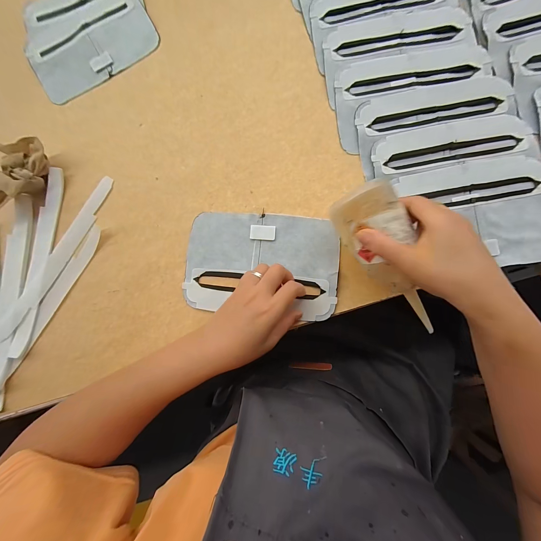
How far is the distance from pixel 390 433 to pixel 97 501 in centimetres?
33.8

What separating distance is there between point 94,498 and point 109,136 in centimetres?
41.9

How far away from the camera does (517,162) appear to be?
29.9 cm

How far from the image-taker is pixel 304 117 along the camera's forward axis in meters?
0.341

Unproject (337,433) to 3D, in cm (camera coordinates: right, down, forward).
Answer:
(5.9, 14.2, 21.6)

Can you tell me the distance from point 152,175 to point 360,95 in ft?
1.011

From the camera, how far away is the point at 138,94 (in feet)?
1.205

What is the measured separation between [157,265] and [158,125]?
20.5cm

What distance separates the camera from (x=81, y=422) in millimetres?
230

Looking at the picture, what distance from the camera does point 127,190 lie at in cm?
34.9

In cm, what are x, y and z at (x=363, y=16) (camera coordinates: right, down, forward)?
(13.1, -35.7, 34.7)

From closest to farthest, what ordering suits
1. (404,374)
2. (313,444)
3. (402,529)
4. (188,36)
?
(402,529) → (313,444) → (188,36) → (404,374)

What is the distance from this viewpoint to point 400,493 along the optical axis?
18.9cm

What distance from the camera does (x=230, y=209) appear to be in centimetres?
33.4

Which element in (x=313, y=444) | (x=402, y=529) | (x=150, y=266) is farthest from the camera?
(x=150, y=266)

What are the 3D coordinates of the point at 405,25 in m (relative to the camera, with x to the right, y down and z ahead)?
(0.185, -0.336, 0.339)

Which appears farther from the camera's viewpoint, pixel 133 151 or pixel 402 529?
pixel 133 151

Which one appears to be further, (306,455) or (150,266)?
(150,266)

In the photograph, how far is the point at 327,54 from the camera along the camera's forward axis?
34.2cm

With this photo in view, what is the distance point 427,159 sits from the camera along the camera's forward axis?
315 mm

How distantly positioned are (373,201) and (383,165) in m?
0.118

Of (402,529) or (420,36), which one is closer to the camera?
(402,529)

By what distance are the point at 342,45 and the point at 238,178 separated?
234mm
